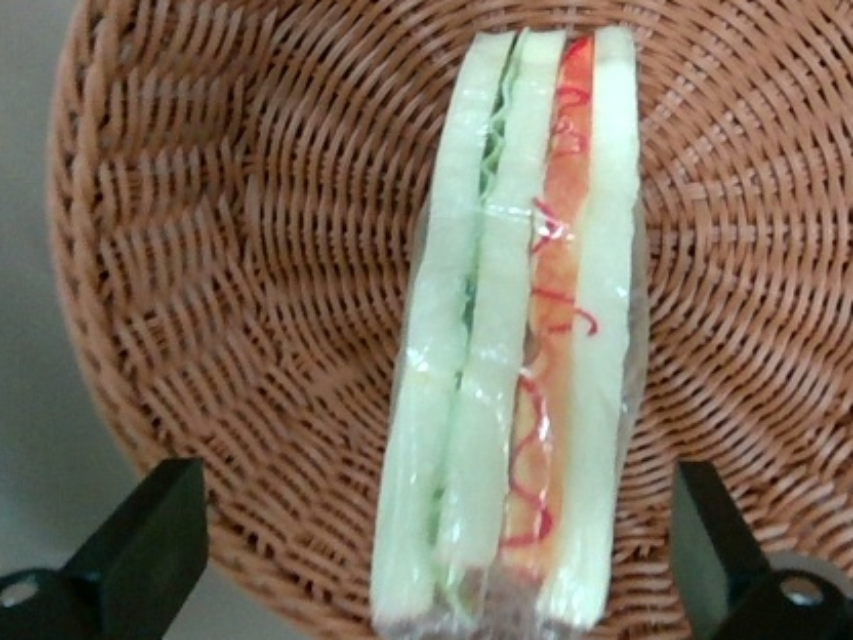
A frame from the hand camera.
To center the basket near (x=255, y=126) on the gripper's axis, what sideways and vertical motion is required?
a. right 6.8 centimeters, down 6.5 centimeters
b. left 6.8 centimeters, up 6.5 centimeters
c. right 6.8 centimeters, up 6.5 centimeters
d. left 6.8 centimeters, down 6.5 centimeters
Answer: b
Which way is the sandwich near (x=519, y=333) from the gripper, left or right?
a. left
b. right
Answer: b
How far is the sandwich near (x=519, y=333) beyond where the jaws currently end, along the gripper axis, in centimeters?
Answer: 1.7 centimeters
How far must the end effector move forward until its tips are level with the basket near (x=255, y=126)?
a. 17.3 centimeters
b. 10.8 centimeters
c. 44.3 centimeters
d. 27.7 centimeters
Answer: b
